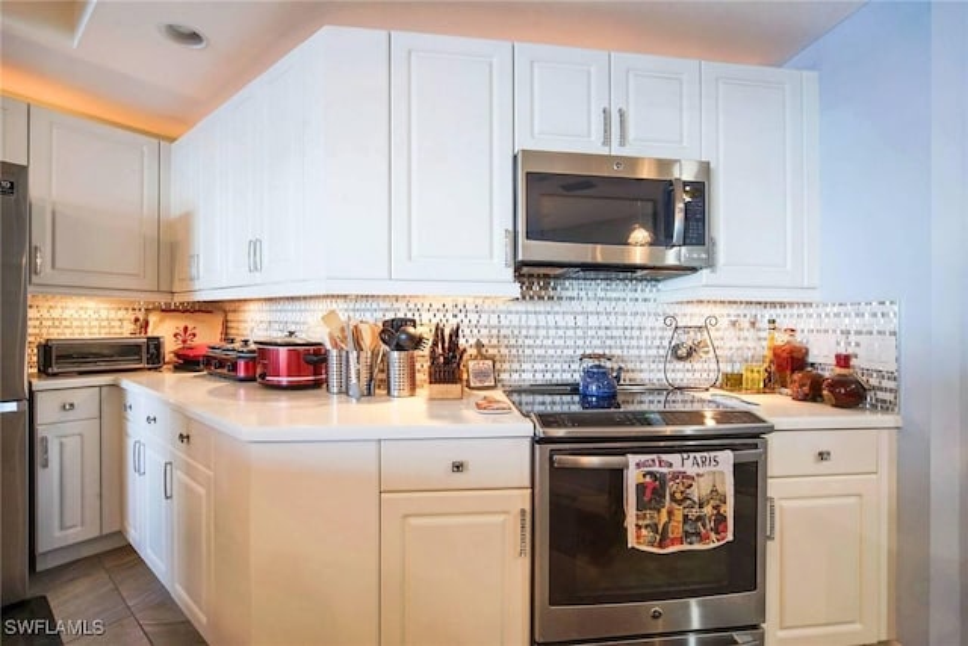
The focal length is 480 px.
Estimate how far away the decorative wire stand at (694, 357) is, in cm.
220.9
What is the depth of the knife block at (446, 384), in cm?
184.7
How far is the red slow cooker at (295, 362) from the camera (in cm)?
195.0
